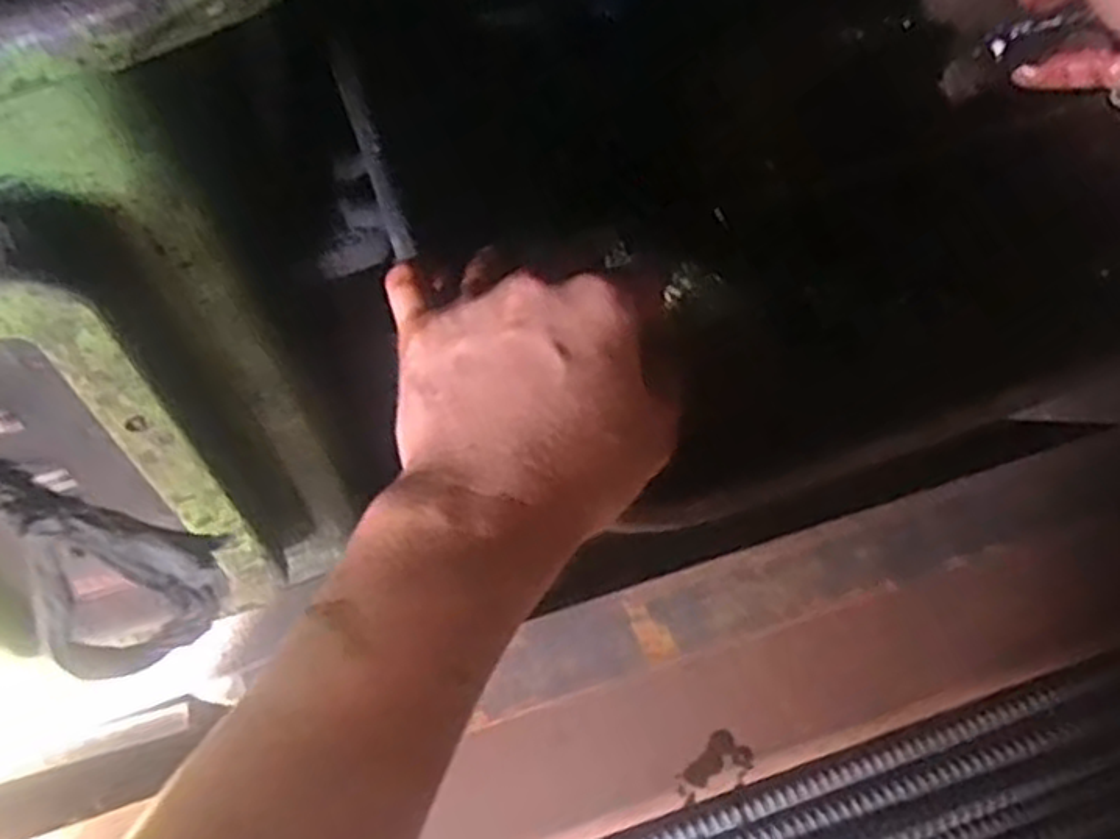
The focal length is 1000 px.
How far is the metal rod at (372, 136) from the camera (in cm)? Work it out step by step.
Endpoints: (334, 37), (406, 260)
True span ≈ 11.4 cm
Span in pixels = sqrt((406 - 334)^2 + (260 - 37)^2) = 234 px
Distance = focal length * true span / span in pixels = 1000 * 11.4 / 234 = 48.7 cm
